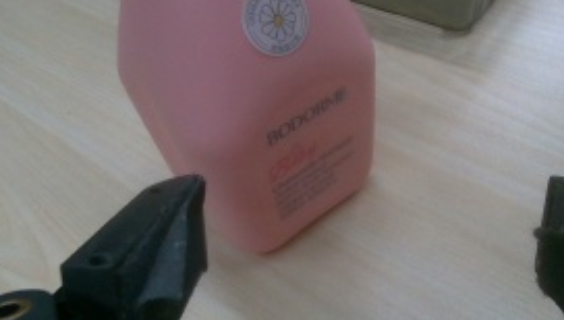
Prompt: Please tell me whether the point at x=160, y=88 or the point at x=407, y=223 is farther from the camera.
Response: the point at x=407, y=223

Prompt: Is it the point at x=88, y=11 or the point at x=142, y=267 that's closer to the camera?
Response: the point at x=142, y=267

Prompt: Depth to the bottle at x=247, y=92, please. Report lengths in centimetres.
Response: around 11.8 centimeters

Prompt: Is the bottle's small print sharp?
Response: No, it's blurry.

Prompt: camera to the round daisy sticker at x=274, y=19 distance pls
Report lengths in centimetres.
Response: around 11.3 centimeters

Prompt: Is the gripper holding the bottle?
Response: No, it isn't.

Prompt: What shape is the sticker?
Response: Round.

